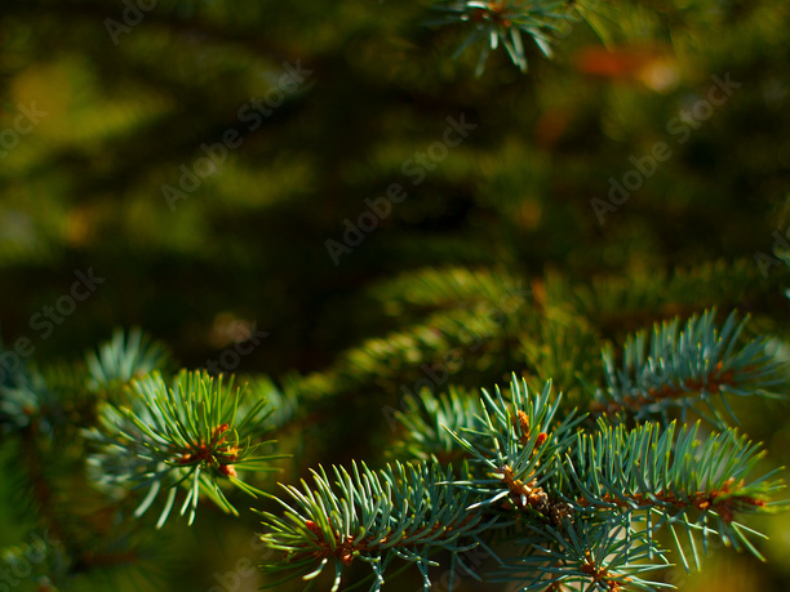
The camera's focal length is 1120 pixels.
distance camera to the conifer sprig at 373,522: 38.6 cm
